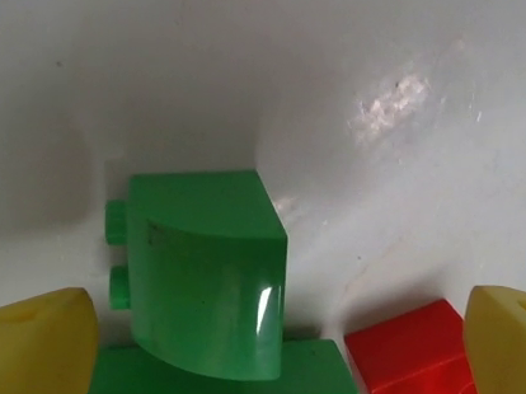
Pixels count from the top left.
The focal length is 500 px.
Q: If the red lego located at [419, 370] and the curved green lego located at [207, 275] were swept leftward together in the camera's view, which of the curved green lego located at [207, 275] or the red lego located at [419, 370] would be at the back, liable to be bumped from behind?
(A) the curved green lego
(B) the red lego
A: B
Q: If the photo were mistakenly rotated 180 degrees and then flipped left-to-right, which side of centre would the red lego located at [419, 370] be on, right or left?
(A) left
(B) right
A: B
